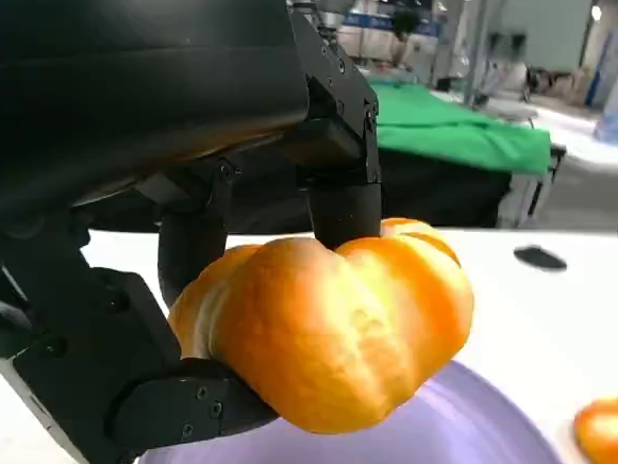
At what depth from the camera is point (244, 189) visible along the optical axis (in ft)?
2.132

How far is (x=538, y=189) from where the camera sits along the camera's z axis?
73.4 cm

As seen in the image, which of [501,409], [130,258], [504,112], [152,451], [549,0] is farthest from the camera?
[504,112]

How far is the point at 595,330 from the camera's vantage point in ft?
1.163

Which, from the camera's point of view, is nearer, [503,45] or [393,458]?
[393,458]

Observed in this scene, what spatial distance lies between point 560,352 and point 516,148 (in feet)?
1.520

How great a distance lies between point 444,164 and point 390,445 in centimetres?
56.6

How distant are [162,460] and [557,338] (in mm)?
309

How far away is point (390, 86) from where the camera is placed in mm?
1268

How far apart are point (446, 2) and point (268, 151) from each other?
549.1 centimetres

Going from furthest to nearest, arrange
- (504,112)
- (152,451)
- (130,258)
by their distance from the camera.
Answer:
(504,112) > (130,258) > (152,451)

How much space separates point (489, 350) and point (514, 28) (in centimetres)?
109.6

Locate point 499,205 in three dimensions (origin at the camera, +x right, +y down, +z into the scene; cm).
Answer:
(33.6, -4.6, 73.3)

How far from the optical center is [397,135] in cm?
69.4

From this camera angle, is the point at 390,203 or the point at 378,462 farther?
the point at 390,203

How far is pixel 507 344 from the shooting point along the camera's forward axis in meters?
0.325

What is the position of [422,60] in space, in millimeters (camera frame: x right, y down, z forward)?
(1384, -2098, 5058)

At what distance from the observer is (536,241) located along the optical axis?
1.729 ft

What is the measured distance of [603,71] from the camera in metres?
5.116

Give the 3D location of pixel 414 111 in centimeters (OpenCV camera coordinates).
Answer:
(21.6, -24.8, 85.5)

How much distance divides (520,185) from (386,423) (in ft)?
2.017

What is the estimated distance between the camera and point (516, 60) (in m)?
1.131

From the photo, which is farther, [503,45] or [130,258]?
[503,45]
